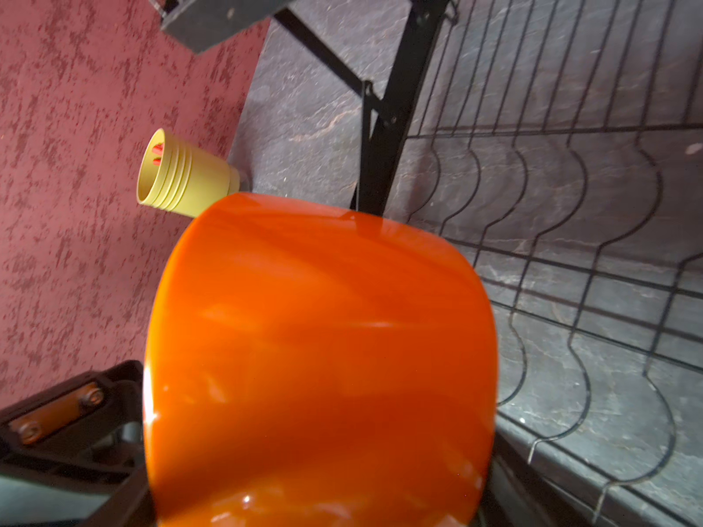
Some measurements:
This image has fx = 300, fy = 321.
Input: How far away does the point at x=584, y=480 sit from the point where this was shot? Tell me briefly.
Output: Looks like 21 cm.
Input: Verify: the point at x=677, y=334 has smaller depth from the camera than the point at x=179, y=108. (yes/no)
Output: Yes.
Input: From this vantage point, how far off is the point at x=188, y=260? Tell me briefly.
Output: Around 6 cm.
Input: How far into the scene is the point at x=45, y=285, counting from the camera? Tell me briefly.
Output: Around 52 cm.
Input: What depth does the camera see the point at x=91, y=86 at? Answer in a sentence.
Output: It's roughly 48 cm from the lens.
Input: need distance the point at x=91, y=86 to the point at x=45, y=285
Answer in a sentence.
Output: It's about 36 cm.
Input: How far away from the viewer does the point at x=260, y=67 sit? Tell me briefly.
Output: 59 cm.
